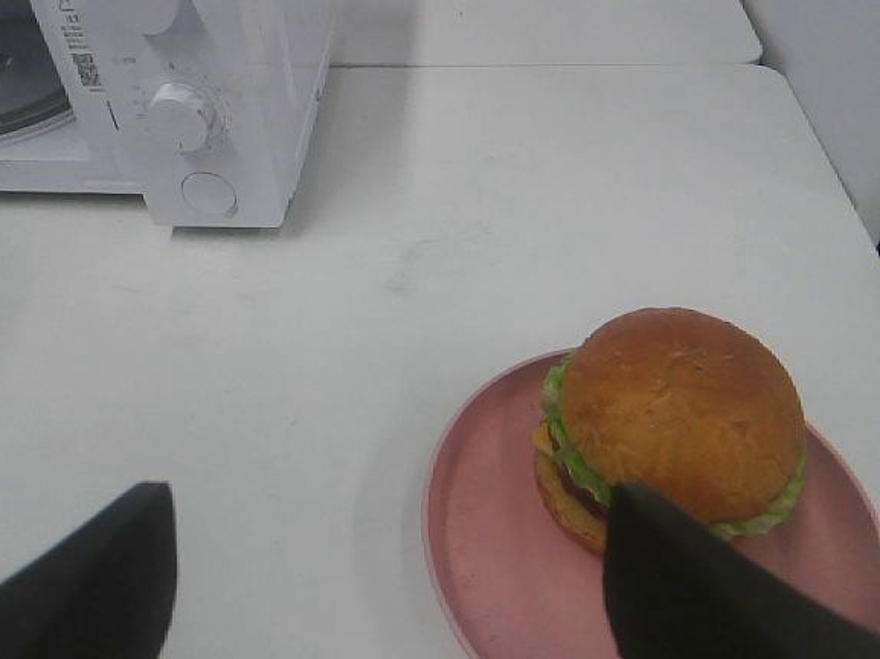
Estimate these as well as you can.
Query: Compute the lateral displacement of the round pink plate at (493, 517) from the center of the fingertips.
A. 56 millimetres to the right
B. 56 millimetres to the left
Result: A. 56 millimetres to the right
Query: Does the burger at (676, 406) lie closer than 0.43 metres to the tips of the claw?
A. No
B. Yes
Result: B. Yes
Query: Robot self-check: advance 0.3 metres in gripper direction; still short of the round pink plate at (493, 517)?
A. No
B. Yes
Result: A. No
